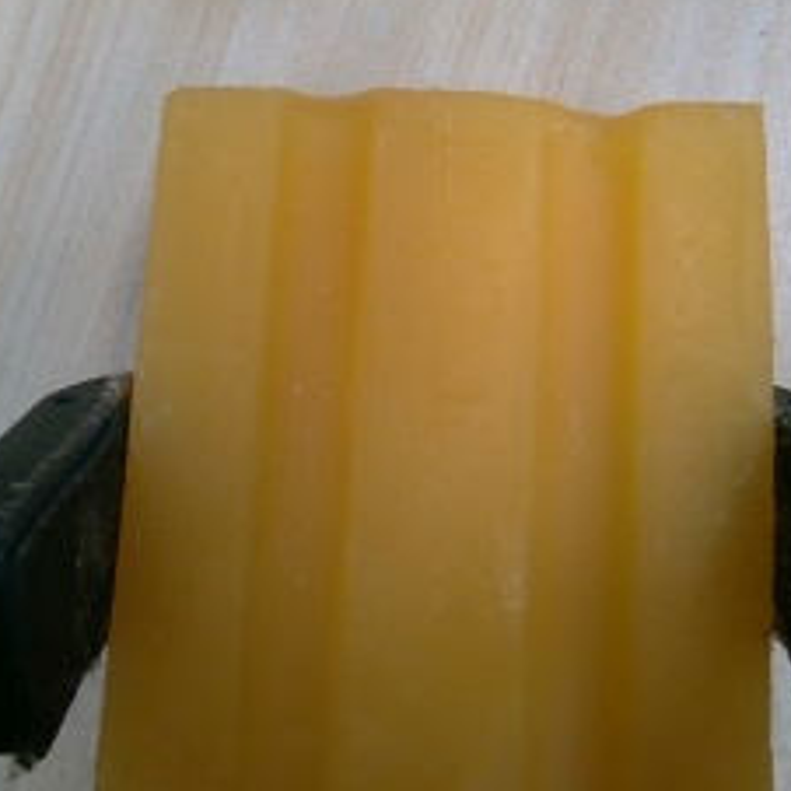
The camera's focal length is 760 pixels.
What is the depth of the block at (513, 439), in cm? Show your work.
Actual size ≈ 6.3 cm
Edges: (134, 439), (771, 439)
Size in the image = 771 − 134 = 637 px
Depth = focal length × actual size / size in the image = 760 × 6.3 / 637 = 7.5 cm
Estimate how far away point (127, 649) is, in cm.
7.4
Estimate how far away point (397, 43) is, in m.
0.122
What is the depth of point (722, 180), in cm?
7.6
